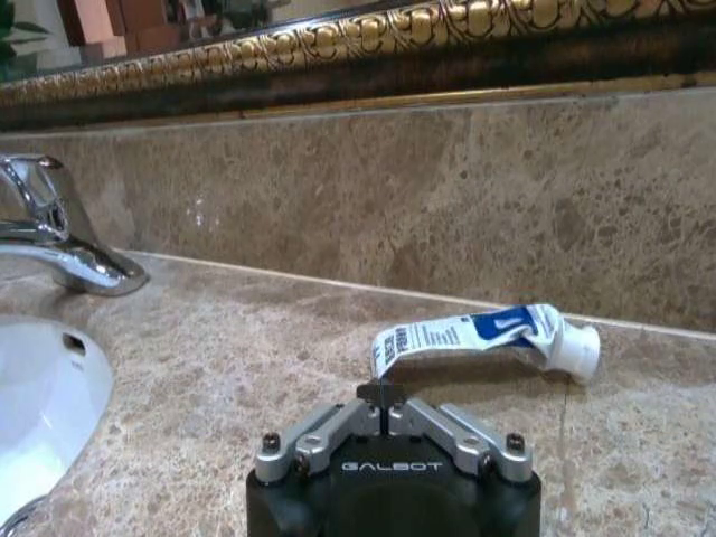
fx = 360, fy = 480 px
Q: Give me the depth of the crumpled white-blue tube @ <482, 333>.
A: roughly 23.1 centimeters
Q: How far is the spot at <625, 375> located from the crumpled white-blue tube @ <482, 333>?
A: roughly 9.5 centimeters
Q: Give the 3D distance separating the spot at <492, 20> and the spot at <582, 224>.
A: roughly 12.4 centimeters
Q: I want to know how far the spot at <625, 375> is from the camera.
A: roughly 23.2 centimeters
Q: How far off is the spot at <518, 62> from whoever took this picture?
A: roughly 24.8 centimeters
